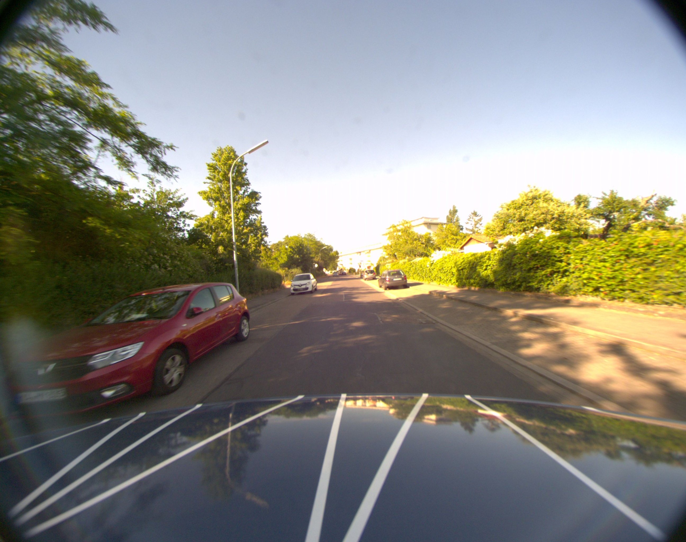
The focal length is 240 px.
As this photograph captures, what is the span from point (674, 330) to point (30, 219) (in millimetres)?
15379

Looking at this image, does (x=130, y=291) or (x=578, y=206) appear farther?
(x=578, y=206)

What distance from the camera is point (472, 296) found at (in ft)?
36.0

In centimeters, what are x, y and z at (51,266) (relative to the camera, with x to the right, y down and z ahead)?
(-788, -19, 648)

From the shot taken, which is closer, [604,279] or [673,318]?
[673,318]

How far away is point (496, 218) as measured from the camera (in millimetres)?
12907

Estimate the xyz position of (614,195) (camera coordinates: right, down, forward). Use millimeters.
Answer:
(12957, -3717, 11547)

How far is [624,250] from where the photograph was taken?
5.78 metres

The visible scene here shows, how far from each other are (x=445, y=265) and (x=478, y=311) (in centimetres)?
711

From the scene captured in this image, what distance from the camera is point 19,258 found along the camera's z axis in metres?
4.16

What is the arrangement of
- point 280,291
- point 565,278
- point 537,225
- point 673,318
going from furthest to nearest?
point 280,291
point 537,225
point 565,278
point 673,318

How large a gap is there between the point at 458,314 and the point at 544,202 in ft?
25.9

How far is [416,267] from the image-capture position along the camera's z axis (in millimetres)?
21612

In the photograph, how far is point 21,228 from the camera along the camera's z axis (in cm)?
691

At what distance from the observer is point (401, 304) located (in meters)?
11.5

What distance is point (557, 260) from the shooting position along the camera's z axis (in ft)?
24.5

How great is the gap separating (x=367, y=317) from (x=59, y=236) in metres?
9.49

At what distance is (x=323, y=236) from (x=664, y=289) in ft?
241

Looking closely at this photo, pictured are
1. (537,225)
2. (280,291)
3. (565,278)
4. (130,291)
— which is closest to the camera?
(130,291)

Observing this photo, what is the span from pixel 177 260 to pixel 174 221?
5949 mm

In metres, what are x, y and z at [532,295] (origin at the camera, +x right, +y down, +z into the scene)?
(6.93, 0.80, 8.86)

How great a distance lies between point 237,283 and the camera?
1382cm

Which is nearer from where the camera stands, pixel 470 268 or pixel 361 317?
pixel 361 317
